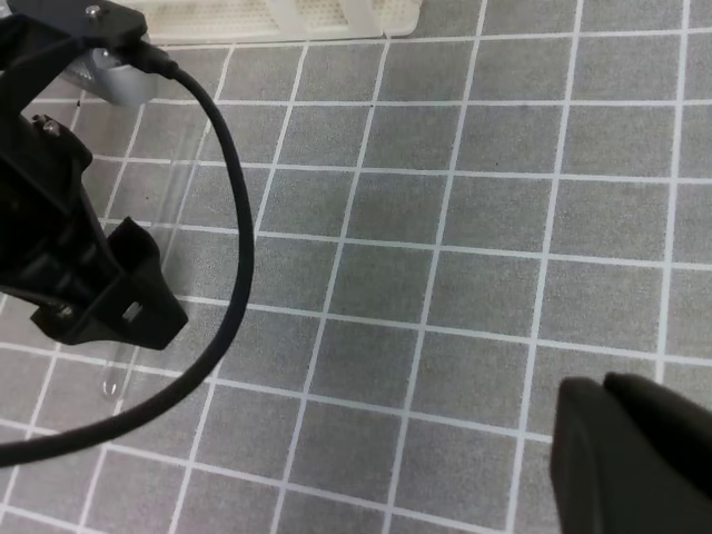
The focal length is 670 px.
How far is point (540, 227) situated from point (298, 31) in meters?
0.175

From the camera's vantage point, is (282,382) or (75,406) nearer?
(282,382)

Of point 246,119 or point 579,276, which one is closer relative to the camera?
point 579,276

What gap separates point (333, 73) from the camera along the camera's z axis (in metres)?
0.364

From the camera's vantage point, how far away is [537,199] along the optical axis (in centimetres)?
30.4

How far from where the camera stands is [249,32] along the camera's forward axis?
38.5 centimetres

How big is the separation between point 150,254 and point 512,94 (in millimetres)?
186

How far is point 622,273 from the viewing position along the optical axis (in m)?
0.282

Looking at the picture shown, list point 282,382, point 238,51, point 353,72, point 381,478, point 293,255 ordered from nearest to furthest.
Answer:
1. point 381,478
2. point 282,382
3. point 293,255
4. point 353,72
5. point 238,51

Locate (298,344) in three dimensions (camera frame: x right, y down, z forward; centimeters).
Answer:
(-2.1, 2.7, 31.5)

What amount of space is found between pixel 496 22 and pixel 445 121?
6.0cm

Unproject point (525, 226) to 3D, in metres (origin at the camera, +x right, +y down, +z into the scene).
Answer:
(0.081, -0.027, 0.302)

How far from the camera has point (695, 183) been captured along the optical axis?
28.5 cm

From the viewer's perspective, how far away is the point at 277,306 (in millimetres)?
325

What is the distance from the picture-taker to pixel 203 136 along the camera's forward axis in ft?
1.235

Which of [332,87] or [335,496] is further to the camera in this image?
[332,87]

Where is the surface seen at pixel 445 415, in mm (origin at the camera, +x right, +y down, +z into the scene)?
(43, 54, 283)

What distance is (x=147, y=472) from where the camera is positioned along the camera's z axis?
1.034ft

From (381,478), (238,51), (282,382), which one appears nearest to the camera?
(381,478)

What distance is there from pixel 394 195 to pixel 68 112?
0.721 ft

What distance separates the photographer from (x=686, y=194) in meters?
0.285

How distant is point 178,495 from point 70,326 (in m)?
0.093

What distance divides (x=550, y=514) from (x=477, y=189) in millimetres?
144
